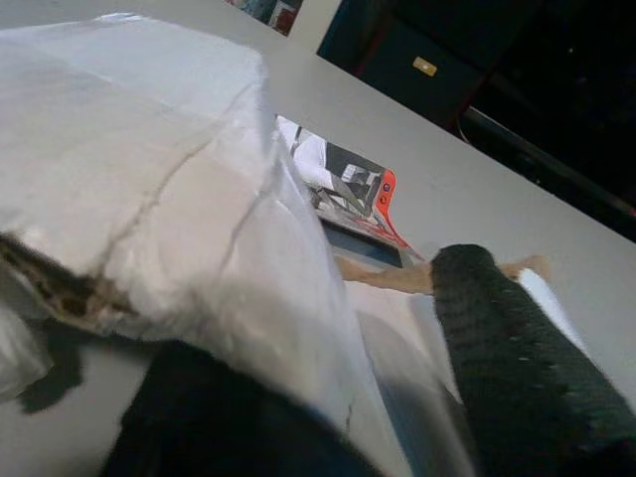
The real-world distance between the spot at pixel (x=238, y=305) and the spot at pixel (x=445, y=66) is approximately 89.0 centimeters.
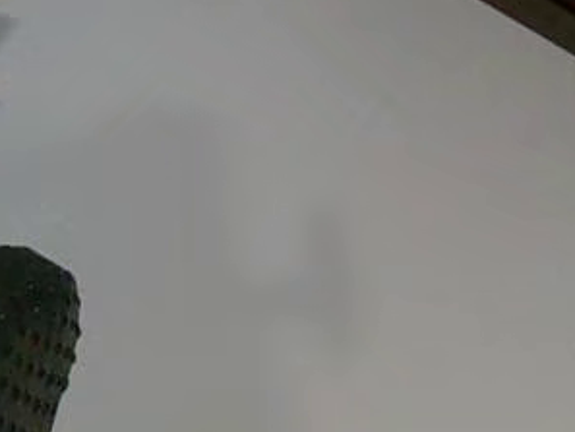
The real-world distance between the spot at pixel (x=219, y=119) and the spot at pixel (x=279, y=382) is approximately 12.1 centimeters.
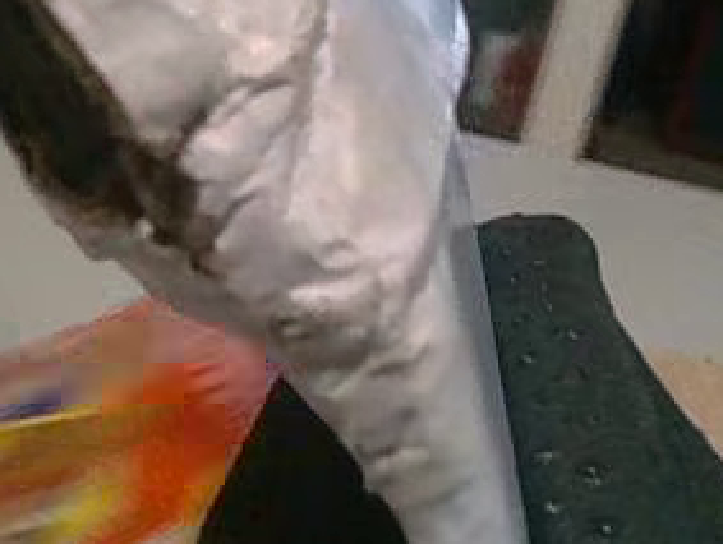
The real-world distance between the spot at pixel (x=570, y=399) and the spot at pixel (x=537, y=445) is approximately 0.4 centimeters.
